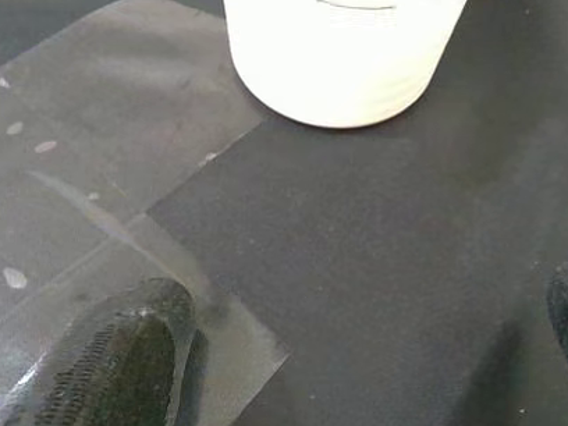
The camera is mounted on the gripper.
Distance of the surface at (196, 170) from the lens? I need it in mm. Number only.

140

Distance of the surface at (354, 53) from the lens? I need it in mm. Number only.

122

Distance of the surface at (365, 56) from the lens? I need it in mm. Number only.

123

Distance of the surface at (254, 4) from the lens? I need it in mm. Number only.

122

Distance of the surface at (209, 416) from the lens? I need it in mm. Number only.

108

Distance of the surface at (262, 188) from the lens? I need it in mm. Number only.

138

